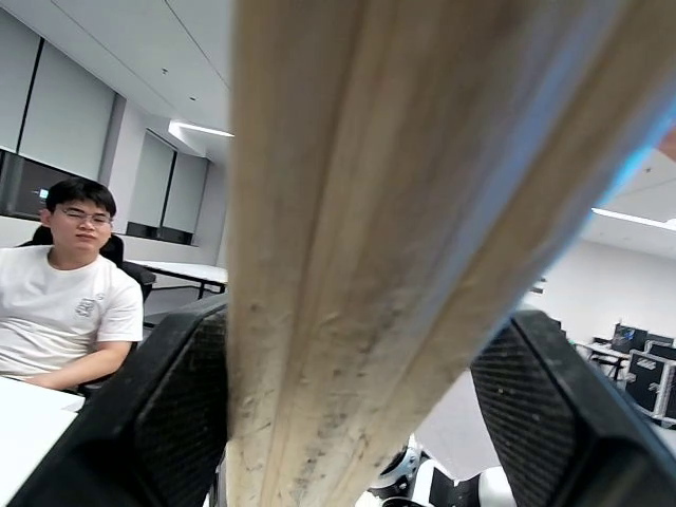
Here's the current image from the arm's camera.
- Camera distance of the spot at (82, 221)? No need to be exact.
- It's 104 centimeters away.
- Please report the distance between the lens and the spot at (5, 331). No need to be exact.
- 100 centimeters from the camera.
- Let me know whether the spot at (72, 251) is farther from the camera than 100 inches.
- No.
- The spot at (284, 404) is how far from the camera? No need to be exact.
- The depth is 7 centimeters.
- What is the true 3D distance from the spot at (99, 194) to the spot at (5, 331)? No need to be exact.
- Straight line: 52 centimeters.
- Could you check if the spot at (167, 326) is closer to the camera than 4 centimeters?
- No.
